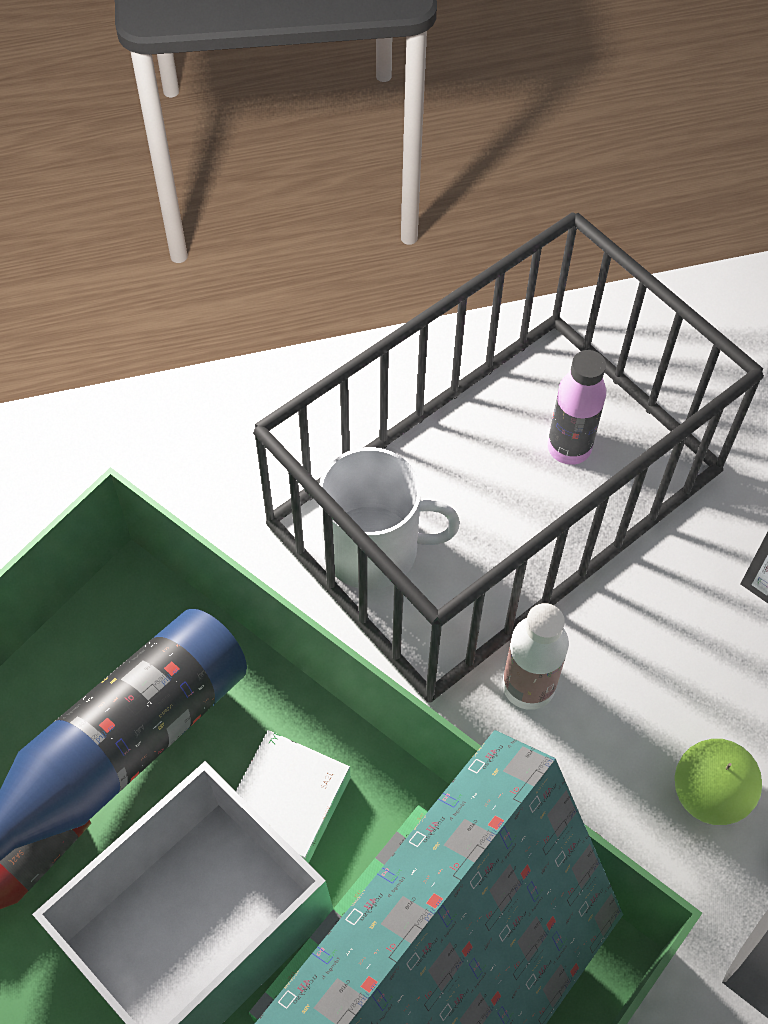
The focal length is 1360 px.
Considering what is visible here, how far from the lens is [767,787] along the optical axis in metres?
1.154

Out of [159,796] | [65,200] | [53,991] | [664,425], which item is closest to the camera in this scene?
[53,991]

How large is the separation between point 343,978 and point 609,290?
82.6 centimetres

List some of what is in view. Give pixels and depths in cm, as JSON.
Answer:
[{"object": "box", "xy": [294, 790], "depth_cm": 111.7}]

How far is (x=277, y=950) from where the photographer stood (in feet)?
3.305

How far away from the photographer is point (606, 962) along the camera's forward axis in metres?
1.078

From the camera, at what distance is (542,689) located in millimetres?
1148

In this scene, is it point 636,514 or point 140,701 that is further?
point 636,514

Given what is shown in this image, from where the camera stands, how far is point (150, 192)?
2290 mm

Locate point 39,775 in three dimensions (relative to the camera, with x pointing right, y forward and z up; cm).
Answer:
(-25.9, 101.9, -19.8)

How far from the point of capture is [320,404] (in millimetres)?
1345

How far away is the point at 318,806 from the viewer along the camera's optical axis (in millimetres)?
1110

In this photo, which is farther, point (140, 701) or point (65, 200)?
point (65, 200)

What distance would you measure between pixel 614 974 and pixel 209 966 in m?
0.319

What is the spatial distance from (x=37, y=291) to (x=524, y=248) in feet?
3.870

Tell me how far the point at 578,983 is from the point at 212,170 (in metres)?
1.633

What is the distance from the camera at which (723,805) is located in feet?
3.576

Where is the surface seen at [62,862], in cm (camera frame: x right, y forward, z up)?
(-26.4, 111.4, -28.8)
